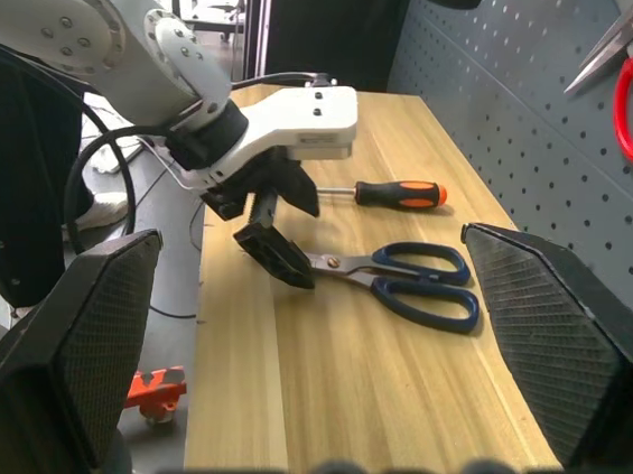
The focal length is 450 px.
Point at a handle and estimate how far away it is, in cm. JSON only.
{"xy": [384, 288], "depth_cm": 30.9}
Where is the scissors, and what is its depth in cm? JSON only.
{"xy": [425, 280], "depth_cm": 32.2}
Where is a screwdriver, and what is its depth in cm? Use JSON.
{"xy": [399, 194], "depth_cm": 38.8}
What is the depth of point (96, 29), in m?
0.210
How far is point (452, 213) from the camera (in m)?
0.400
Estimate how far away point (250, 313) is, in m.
0.294
